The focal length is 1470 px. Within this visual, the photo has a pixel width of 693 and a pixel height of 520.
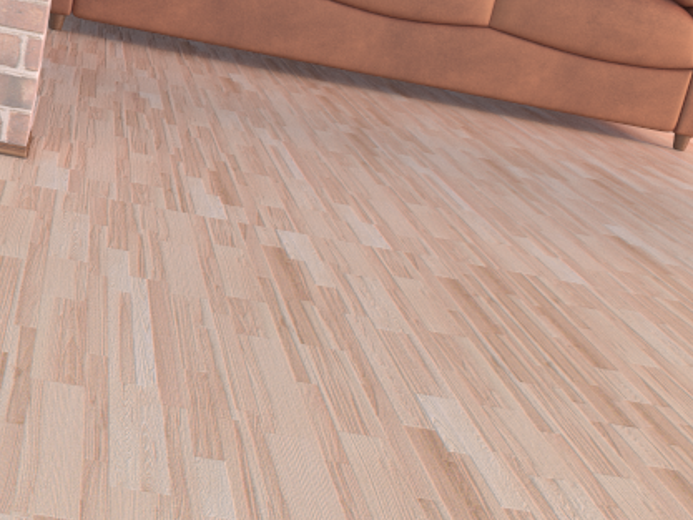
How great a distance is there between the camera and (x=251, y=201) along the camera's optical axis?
2.49 m

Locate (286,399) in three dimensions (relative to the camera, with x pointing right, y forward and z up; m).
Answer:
(-0.06, 1.53, -0.14)

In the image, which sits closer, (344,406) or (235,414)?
(235,414)

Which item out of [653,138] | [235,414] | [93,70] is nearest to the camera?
[235,414]

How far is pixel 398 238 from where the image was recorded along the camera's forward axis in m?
2.46

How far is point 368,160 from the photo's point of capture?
3.19 m

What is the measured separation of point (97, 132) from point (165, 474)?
64.7 inches

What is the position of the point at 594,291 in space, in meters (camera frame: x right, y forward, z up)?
(0.39, 2.39, -0.05)

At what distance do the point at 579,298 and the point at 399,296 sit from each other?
0.37m

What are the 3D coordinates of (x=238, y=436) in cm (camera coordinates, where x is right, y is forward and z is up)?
(-10, 139, -17)

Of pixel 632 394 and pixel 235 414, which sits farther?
pixel 632 394

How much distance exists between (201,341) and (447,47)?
2906 mm

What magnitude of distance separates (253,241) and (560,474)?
825 mm

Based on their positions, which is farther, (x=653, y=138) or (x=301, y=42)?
(x=653, y=138)

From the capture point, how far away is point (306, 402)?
5.03 feet

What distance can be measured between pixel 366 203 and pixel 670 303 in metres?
0.58

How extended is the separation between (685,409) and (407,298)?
16.6 inches

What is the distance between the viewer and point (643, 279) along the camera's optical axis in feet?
8.43

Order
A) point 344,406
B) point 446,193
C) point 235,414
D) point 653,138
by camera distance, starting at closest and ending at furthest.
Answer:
point 235,414, point 344,406, point 446,193, point 653,138

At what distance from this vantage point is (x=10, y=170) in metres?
2.31

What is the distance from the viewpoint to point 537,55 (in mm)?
4493

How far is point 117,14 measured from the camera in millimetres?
4263

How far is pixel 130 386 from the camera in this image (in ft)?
4.78
